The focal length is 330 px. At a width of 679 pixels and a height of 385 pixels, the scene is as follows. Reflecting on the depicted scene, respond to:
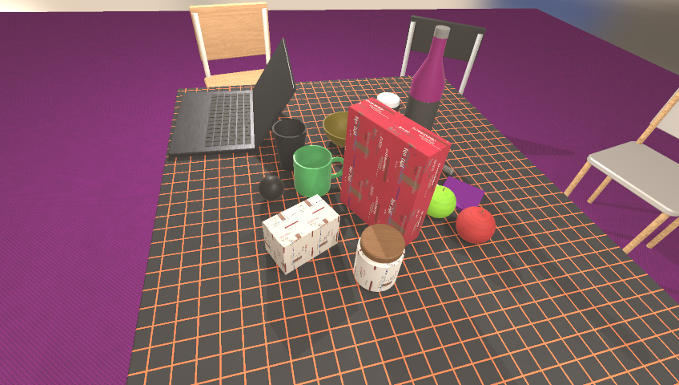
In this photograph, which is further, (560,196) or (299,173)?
(560,196)

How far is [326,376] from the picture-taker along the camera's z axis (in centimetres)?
47.8

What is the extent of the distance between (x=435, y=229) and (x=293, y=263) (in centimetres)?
30.3

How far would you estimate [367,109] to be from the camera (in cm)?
56.9

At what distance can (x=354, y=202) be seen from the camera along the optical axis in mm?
692

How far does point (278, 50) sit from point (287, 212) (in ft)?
1.854

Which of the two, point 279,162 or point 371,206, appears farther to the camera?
point 279,162

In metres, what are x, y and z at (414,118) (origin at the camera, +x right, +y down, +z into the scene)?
(0.181, -0.179, 0.806)

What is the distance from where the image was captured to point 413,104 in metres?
0.788

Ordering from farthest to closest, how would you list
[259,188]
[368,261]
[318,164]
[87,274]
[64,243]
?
[64,243]
[87,274]
[318,164]
[259,188]
[368,261]

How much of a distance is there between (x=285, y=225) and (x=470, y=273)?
13.87 inches

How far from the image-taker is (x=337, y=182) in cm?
77.6

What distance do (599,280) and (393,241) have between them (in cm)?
42.2

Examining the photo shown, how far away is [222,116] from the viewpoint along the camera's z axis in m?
0.922

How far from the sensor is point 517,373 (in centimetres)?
49.8

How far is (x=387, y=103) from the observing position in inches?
31.88

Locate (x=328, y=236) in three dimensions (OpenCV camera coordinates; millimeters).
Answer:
(-20, 80, 610)
